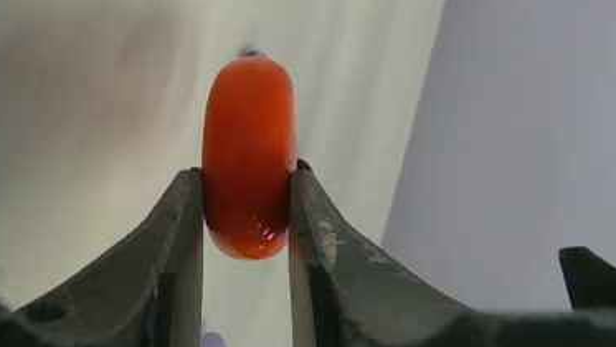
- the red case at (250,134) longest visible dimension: 47 mm.
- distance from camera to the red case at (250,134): 136 mm.
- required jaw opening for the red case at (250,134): 20 mm.
